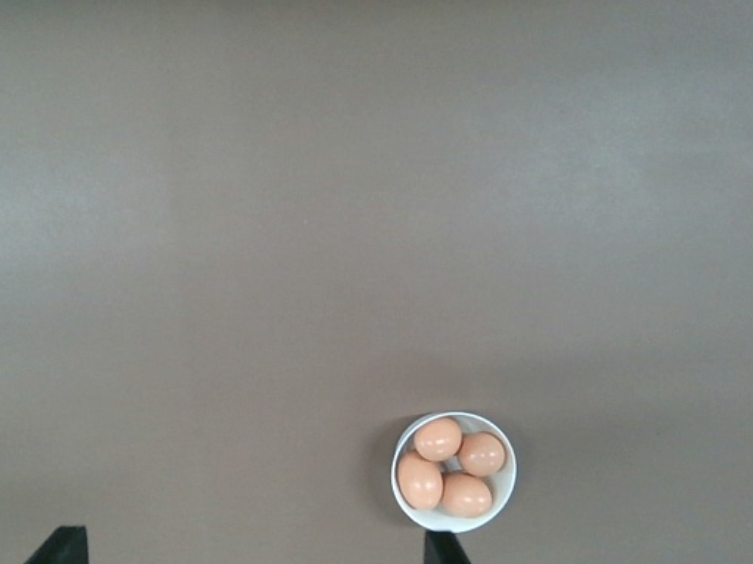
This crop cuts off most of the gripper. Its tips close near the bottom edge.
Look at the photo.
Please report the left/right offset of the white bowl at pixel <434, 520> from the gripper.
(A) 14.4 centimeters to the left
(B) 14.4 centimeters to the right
(B) 14.4 centimeters to the right
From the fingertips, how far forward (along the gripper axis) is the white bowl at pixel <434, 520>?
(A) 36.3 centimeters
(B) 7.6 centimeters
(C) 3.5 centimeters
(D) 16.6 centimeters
(A) 36.3 centimeters
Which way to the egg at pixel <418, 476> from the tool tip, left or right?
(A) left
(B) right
(B) right
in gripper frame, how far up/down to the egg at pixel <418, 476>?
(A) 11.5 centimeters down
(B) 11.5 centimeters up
(A) 11.5 centimeters down
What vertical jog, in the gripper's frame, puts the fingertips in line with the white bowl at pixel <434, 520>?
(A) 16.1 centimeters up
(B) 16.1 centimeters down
(B) 16.1 centimeters down
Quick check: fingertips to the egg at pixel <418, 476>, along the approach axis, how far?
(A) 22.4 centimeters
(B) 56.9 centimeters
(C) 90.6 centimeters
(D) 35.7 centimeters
(D) 35.7 centimeters
